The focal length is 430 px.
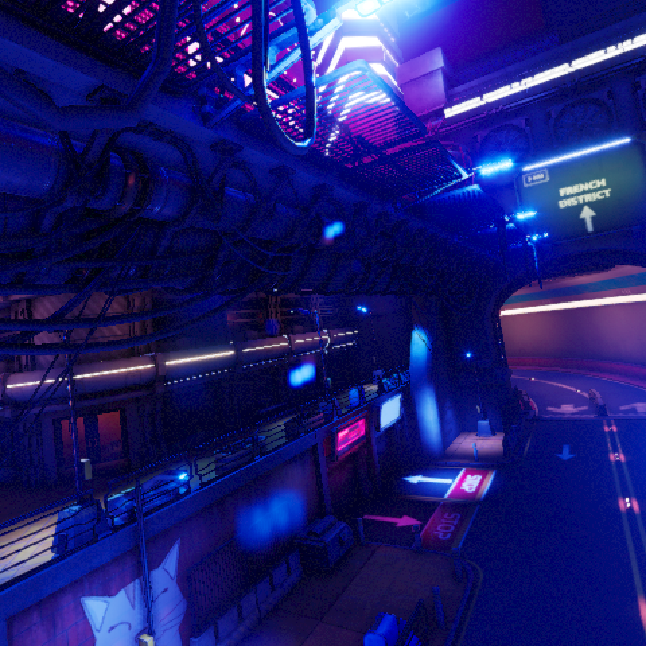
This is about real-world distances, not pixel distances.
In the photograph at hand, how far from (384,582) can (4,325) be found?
49.9 feet

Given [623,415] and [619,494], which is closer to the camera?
[619,494]

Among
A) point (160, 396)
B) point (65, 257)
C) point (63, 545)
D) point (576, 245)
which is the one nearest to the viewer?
point (65, 257)

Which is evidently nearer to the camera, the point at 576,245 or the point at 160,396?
the point at 160,396

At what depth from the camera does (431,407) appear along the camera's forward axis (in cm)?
2803

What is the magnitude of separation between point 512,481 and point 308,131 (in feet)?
79.8

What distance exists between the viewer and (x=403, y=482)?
2547 centimetres

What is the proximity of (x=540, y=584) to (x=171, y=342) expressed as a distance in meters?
17.5

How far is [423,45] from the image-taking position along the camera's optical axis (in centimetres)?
4205

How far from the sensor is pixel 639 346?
143 feet

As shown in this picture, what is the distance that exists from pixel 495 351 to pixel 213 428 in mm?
22700

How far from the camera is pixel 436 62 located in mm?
34347

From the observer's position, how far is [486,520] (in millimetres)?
19715

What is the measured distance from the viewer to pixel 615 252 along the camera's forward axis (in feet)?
98.8

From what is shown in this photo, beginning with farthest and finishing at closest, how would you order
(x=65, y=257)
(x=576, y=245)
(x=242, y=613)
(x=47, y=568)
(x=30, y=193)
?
(x=576, y=245), (x=242, y=613), (x=47, y=568), (x=65, y=257), (x=30, y=193)

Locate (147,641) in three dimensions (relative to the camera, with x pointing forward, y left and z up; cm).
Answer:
(1110, 429, -769)

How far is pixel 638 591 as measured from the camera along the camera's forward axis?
45.7ft

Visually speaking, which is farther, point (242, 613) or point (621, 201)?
point (621, 201)

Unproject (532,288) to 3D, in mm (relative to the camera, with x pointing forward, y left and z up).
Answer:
(56587, -27460, 4771)

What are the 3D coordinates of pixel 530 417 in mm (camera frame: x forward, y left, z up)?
(33752, -15906, -7089)

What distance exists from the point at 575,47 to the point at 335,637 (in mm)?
39326

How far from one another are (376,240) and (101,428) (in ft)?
47.3

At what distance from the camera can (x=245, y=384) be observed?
25447mm
